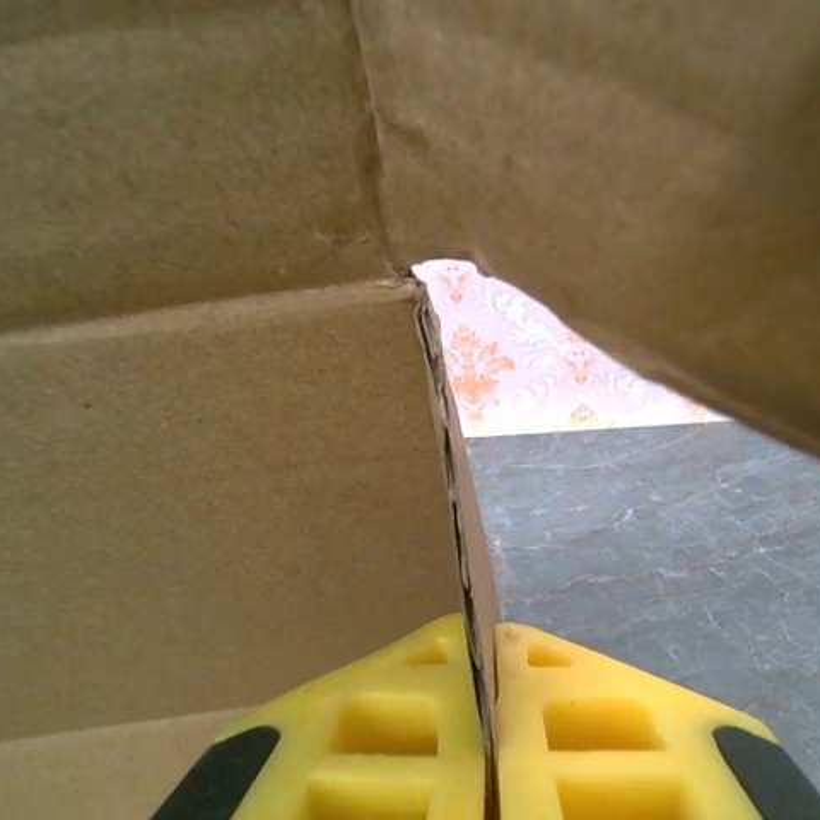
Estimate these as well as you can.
Project the fingertip-to-plain brown cardboard paper box at [209, 491] vector onto the approach axis: how long is it?
About 1.0cm
Is the plain brown cardboard paper box at [209, 491] to your left, gripper-wise?
Yes
Self-check: in my camera frame, up or down to aim at the plain brown cardboard paper box at [209, 491]?
Up
